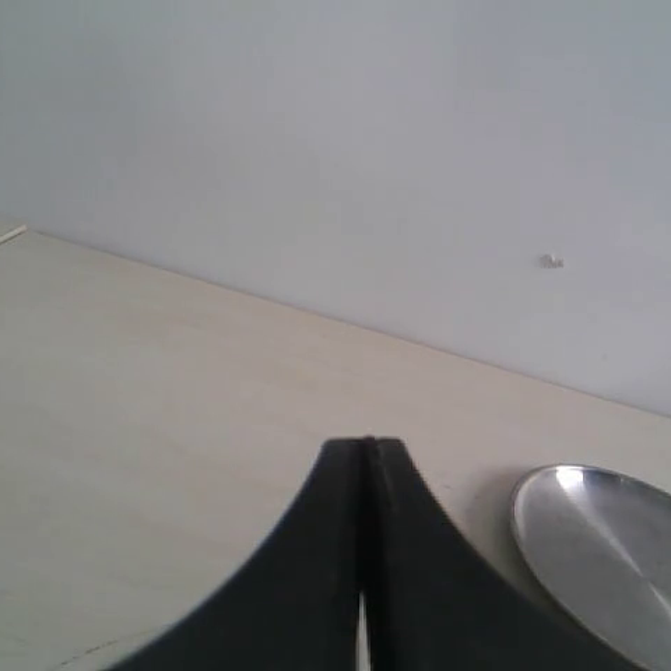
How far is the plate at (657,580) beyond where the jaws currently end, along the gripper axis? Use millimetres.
268 mm
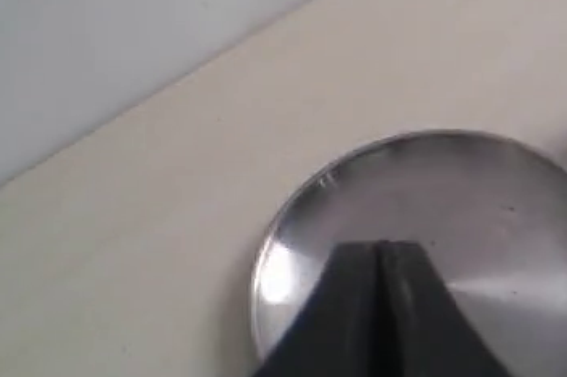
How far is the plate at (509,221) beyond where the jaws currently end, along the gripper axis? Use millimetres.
291 mm
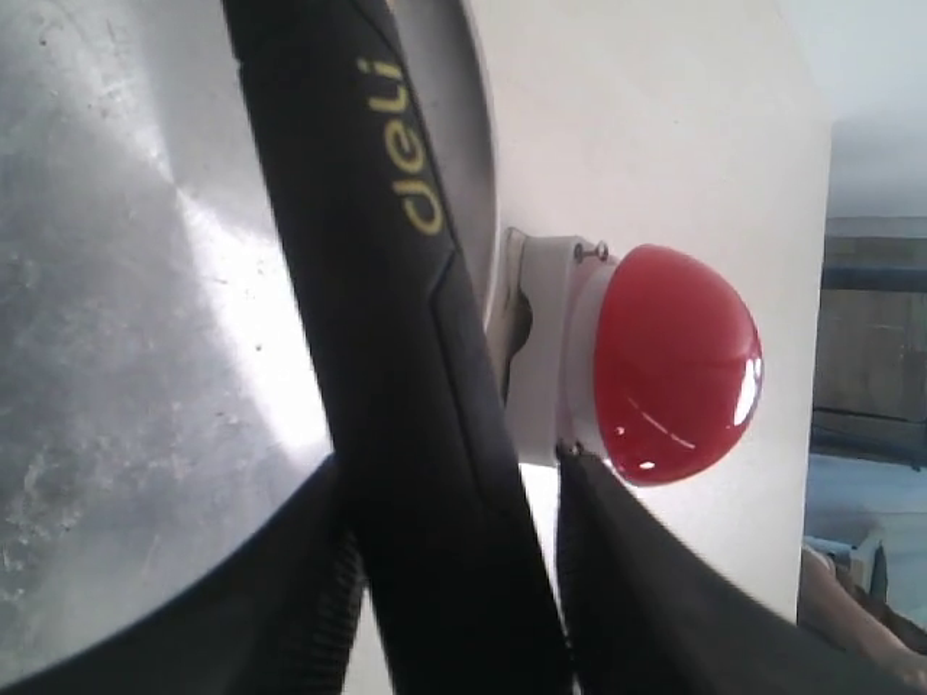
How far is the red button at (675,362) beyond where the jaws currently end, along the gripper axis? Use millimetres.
113 mm
